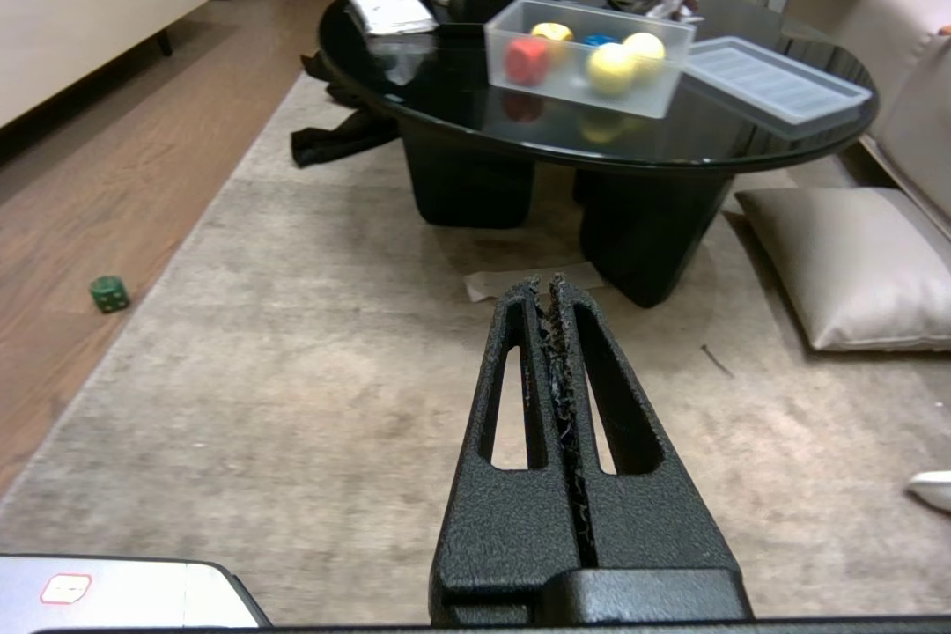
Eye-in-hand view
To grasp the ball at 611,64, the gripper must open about 6 centimetres.
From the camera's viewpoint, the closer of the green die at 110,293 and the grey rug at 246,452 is the grey rug.
